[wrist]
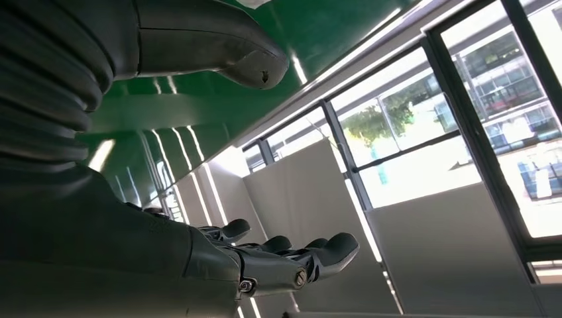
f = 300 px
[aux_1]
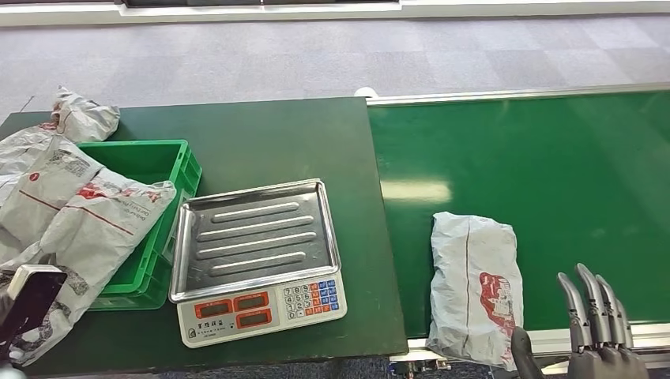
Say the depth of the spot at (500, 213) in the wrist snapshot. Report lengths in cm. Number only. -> 232
